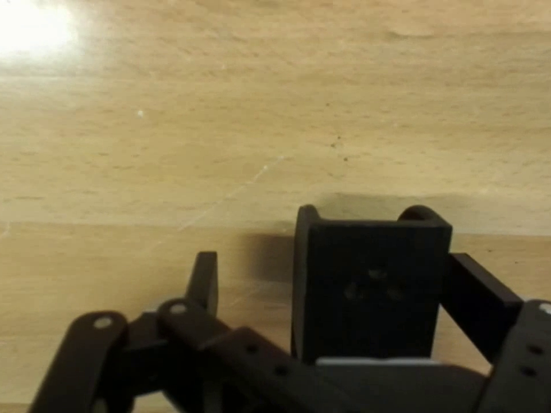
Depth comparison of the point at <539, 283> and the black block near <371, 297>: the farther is the point at <539, 283>.
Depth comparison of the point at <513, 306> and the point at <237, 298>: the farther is the point at <237, 298>.
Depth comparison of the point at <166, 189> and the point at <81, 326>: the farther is the point at <166, 189>.
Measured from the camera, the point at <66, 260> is 7 inches away.
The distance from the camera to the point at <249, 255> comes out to 7 inches.
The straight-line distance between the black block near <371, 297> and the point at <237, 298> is 3 inches.
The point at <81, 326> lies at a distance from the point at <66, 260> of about 3 inches.
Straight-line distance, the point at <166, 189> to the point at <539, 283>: 7 inches.
